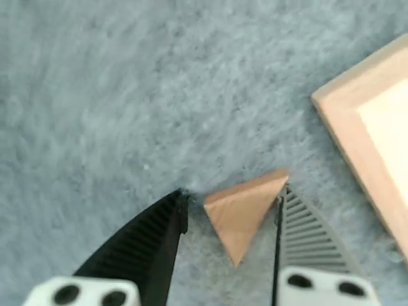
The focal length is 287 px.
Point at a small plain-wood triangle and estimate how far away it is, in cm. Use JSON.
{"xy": [244, 210], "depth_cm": 11.0}
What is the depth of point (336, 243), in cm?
8.8
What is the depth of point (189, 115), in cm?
9.8
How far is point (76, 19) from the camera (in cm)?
8.6
